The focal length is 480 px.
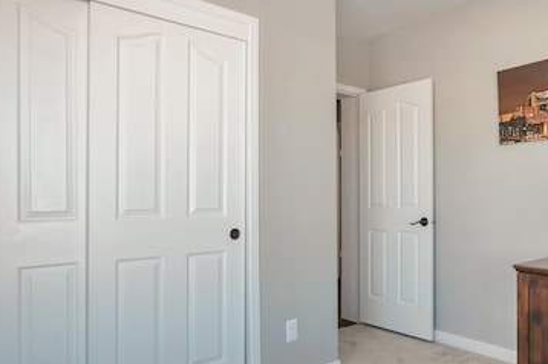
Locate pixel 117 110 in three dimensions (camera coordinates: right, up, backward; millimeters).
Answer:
(-676, 312, -2266)

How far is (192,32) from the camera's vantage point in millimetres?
2437

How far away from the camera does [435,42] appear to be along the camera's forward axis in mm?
3352

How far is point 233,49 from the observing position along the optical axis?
8.34 ft

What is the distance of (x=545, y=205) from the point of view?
263 centimetres

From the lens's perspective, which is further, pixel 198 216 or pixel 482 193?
pixel 482 193

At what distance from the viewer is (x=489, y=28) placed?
2.97 m

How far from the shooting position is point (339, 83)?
3812 millimetres

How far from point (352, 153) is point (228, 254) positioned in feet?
5.95

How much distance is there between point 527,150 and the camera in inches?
108

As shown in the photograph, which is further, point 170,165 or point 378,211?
point 378,211

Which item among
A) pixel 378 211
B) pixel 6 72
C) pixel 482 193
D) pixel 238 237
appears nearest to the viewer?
pixel 6 72

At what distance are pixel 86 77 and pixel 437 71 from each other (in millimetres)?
2278

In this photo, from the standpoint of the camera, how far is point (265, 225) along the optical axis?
261 centimetres

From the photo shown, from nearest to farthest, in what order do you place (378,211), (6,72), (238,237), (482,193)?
(6,72)
(238,237)
(482,193)
(378,211)

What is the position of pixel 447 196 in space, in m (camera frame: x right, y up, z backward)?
(1.22, -0.10, -3.25)

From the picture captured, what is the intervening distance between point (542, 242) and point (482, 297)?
0.57 m

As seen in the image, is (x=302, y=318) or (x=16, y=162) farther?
(x=302, y=318)

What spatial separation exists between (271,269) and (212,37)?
123 centimetres

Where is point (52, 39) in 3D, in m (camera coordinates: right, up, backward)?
(-0.90, 0.59, -2.17)

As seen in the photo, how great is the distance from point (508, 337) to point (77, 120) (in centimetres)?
266

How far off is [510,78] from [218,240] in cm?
199

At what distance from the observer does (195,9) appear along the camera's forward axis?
244 centimetres
